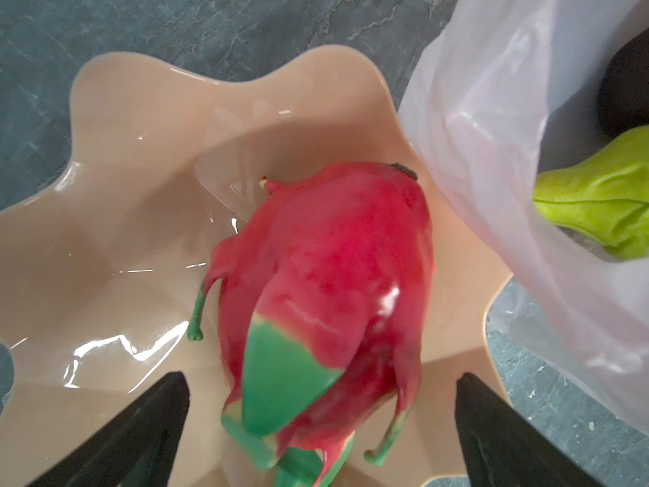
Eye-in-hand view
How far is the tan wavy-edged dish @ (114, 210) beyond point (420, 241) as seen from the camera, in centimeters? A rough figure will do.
4
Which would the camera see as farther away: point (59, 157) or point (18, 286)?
point (59, 157)
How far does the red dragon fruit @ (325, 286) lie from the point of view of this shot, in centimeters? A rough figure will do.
8
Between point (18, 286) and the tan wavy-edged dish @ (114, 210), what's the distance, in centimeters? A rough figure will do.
5
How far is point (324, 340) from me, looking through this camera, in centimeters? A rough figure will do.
8
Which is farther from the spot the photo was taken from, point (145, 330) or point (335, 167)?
point (145, 330)
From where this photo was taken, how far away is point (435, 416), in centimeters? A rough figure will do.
15
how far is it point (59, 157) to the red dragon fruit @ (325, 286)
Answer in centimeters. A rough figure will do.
20
